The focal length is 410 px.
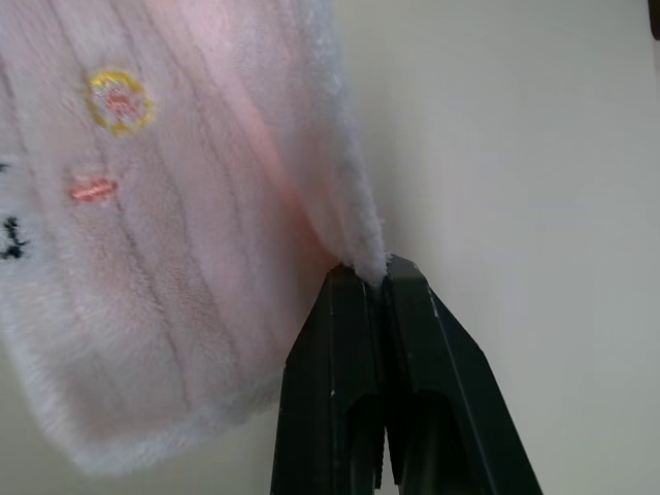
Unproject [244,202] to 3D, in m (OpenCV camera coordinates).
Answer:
(-0.020, -0.011, 0.103)

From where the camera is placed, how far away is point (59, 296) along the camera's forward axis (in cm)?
9.3

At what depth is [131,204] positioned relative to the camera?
0.322ft

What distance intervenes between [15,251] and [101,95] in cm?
4.2

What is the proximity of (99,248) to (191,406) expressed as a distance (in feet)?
0.14

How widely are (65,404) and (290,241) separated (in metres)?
0.06

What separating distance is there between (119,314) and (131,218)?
2.3 cm

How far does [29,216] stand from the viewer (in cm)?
9.4

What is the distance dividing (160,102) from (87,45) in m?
0.02

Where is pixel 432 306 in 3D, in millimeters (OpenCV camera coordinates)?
(19, 10, 70)

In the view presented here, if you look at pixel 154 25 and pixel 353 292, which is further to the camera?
pixel 154 25

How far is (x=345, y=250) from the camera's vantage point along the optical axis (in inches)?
3.49

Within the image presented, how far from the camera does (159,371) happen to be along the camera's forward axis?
0.09m

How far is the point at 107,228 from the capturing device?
9.7cm

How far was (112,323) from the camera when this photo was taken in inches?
3.63

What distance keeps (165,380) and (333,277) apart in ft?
0.16

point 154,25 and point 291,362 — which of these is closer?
point 291,362

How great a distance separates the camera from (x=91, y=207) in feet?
0.32

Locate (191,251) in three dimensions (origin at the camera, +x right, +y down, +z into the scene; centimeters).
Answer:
(-3.3, 0.1, 9.9)

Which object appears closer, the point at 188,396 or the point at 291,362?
the point at 291,362

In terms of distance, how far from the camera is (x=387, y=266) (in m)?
0.08
